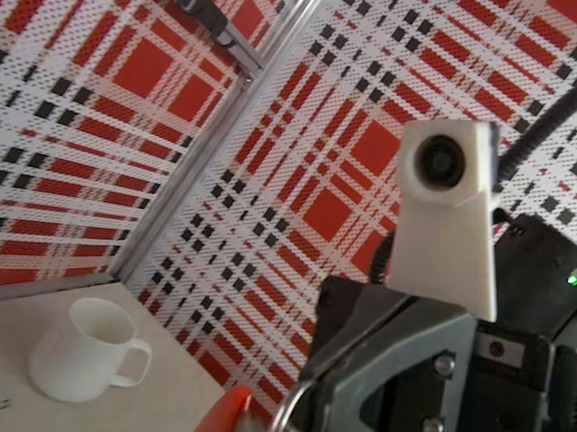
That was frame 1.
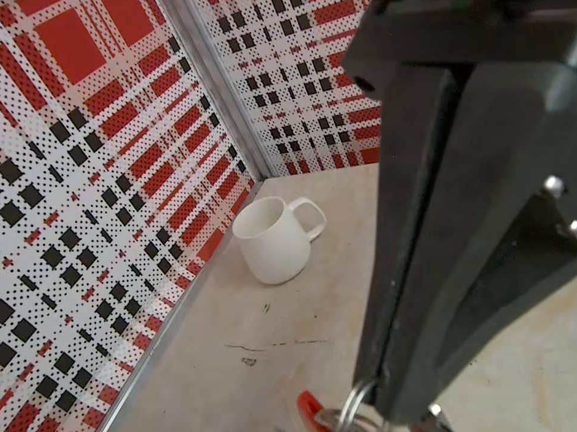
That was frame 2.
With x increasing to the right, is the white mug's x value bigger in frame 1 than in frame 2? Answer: no
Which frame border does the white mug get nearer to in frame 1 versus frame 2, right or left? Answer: left
